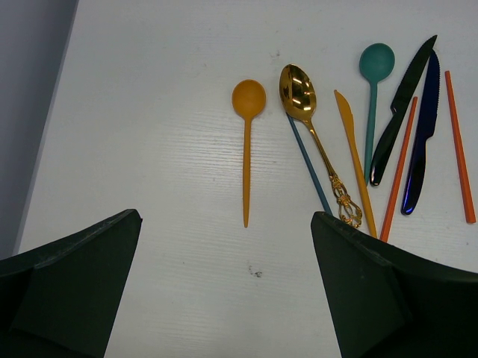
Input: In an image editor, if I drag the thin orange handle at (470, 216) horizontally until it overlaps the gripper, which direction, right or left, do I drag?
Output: Left
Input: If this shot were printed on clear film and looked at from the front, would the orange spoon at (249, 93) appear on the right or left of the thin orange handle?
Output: Left
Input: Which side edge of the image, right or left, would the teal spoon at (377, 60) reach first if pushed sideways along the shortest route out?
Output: Right
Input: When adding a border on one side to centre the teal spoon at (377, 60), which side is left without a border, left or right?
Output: Left
